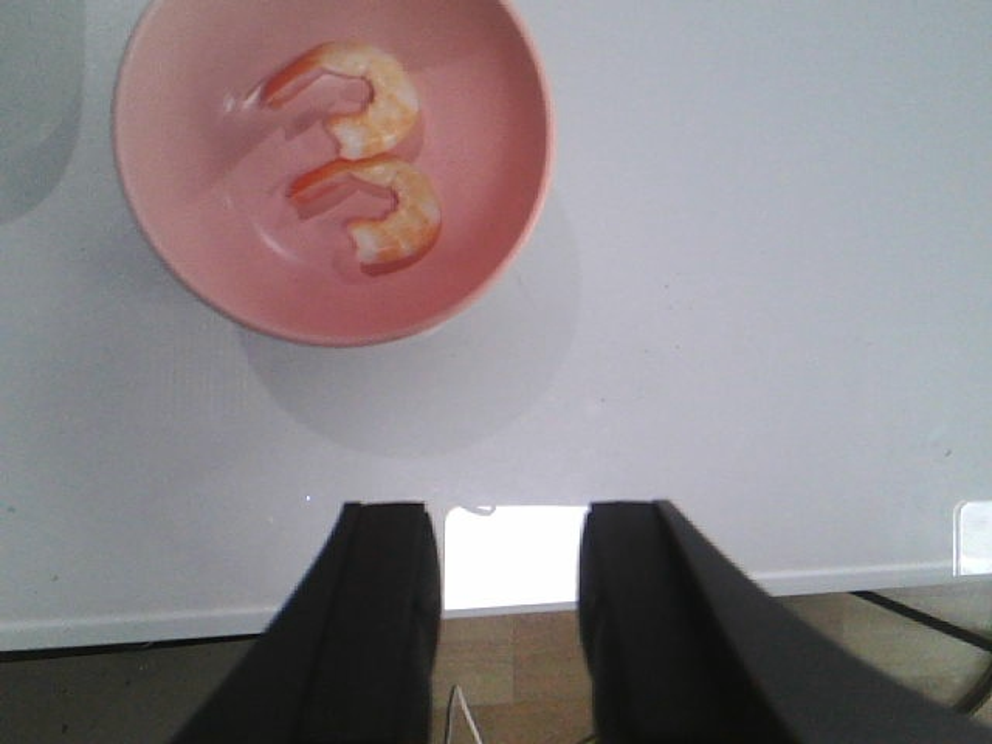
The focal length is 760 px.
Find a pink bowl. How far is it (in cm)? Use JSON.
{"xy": [208, 161], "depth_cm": 27.3}
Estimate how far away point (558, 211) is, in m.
0.32
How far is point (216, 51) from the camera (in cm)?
26.1
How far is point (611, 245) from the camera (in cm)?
31.8
